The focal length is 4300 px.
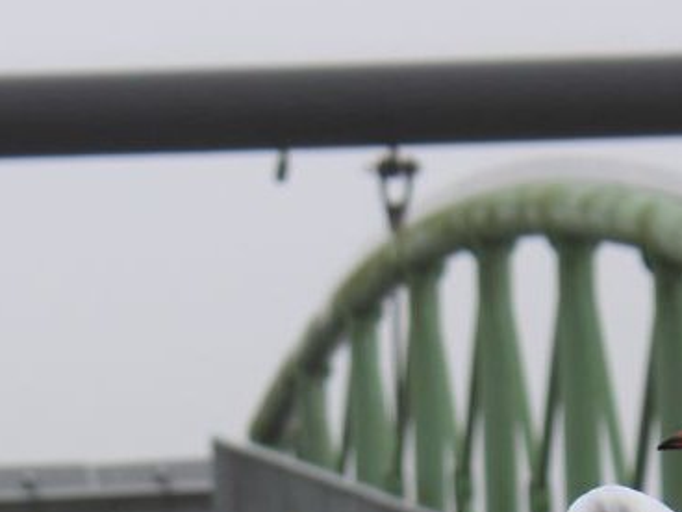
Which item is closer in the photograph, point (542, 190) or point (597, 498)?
point (597, 498)

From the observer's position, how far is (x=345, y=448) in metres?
27.3

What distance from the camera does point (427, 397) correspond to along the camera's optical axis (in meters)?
24.3

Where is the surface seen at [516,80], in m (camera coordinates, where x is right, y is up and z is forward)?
(0.79, 0.79, 19.30)

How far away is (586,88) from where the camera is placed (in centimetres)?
1931

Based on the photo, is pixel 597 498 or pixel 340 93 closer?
pixel 597 498

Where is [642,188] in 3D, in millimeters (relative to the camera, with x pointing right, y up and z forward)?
(1355, 304, 19351)

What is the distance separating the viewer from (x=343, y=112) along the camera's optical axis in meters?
19.4

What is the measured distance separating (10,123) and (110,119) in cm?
46

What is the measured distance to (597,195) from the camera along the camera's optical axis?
19806 millimetres

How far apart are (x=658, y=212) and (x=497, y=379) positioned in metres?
4.09

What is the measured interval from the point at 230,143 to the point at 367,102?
0.67 m

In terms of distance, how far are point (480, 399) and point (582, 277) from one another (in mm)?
2309

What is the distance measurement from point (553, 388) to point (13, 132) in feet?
11.3

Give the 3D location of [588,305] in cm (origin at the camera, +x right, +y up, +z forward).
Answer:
(120, -24, 2091)

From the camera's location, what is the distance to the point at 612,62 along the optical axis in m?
19.3

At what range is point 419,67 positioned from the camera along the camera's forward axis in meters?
19.4

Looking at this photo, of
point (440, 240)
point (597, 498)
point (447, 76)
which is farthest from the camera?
point (440, 240)

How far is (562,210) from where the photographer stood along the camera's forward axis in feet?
66.8

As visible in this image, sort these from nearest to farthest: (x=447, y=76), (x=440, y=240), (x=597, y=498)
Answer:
1. (x=597, y=498)
2. (x=447, y=76)
3. (x=440, y=240)

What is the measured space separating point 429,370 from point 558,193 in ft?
13.2

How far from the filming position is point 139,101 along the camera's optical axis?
19.5 m

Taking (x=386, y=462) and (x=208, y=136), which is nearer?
(x=208, y=136)
